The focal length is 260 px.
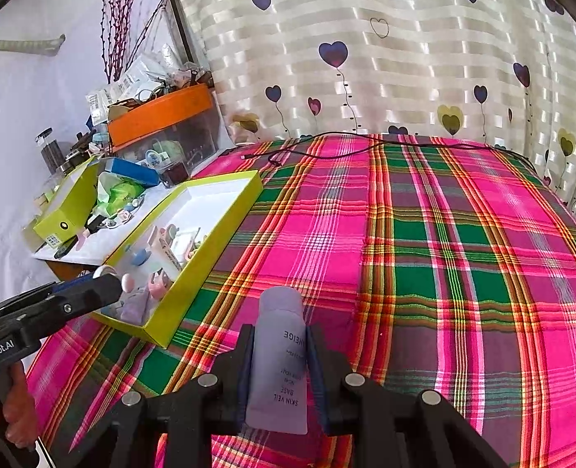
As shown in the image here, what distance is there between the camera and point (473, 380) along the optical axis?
0.117 meters

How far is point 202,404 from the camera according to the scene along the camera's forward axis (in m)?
0.061

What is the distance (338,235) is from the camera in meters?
0.272

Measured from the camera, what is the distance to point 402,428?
0.057 meters

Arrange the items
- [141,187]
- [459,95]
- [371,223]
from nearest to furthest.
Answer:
[371,223]
[459,95]
[141,187]

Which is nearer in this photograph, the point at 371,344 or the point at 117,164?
the point at 371,344

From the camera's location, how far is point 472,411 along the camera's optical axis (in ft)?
0.328

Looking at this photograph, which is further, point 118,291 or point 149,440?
point 118,291

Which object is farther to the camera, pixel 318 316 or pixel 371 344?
pixel 318 316

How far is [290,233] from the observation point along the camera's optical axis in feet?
0.962

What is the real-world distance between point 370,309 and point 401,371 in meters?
0.058

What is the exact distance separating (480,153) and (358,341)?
49.4 centimetres

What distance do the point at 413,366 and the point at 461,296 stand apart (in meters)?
0.079

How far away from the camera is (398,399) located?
6.4cm

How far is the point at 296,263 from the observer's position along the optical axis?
0.817 ft

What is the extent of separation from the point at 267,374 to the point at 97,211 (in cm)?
65.1

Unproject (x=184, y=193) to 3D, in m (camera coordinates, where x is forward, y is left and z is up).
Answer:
(0.428, 0.184, 0.076)

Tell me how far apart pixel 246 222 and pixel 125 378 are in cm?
23.8

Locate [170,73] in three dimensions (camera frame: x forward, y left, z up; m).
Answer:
(0.476, 0.274, 0.396)

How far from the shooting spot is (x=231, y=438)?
124 millimetres

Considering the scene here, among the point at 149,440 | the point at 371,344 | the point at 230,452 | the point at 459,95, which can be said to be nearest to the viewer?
the point at 149,440

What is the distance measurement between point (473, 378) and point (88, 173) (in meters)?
0.893

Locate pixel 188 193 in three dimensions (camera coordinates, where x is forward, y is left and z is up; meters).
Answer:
(0.438, 0.180, 0.077)
